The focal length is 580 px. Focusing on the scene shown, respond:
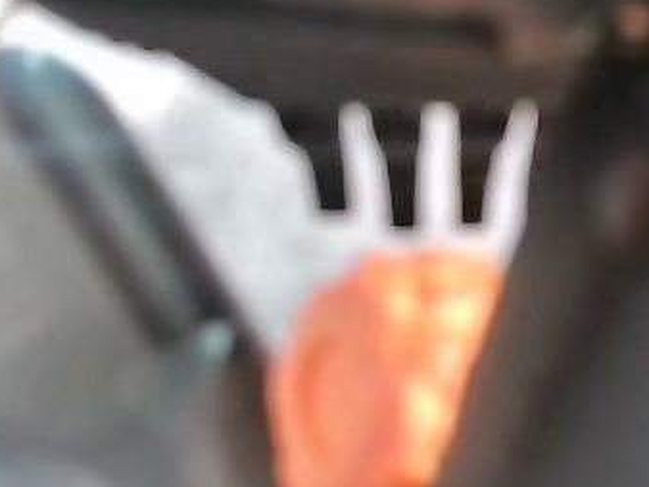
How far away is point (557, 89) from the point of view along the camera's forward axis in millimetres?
54

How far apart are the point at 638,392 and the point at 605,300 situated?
1.0cm

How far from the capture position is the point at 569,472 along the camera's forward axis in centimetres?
5.8

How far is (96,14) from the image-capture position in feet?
0.19

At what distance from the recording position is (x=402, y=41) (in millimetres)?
54

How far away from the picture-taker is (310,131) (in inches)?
5.31

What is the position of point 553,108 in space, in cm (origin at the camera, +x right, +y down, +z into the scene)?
(2.3, -1.4, 5.5)

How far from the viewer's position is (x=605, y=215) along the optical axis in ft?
0.15

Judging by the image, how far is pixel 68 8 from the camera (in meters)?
0.06

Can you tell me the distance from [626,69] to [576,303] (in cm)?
2.1

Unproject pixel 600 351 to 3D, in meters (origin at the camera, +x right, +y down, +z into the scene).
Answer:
(0.025, 0.010, 0.049)

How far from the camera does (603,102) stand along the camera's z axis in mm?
48

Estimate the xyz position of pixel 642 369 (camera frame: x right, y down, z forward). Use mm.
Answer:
(29, 11, 48)

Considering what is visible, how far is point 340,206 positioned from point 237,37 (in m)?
0.11

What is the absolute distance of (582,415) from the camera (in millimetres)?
53
